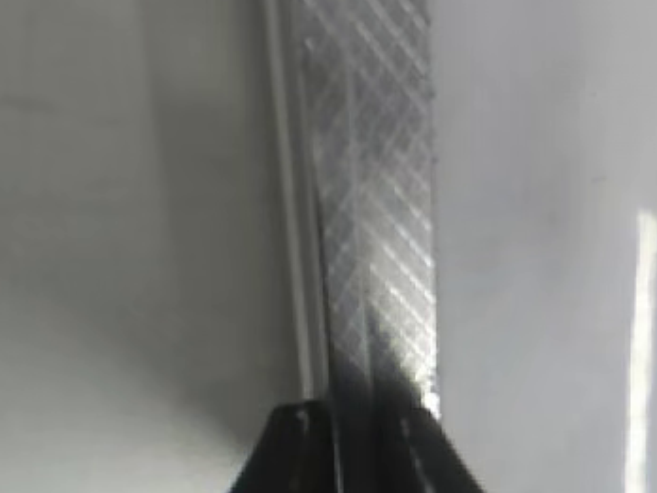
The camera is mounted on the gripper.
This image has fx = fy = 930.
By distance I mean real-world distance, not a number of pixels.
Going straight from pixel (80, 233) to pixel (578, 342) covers 67mm.
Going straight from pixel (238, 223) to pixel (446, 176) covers 25mm.
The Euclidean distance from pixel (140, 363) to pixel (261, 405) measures 17mm.
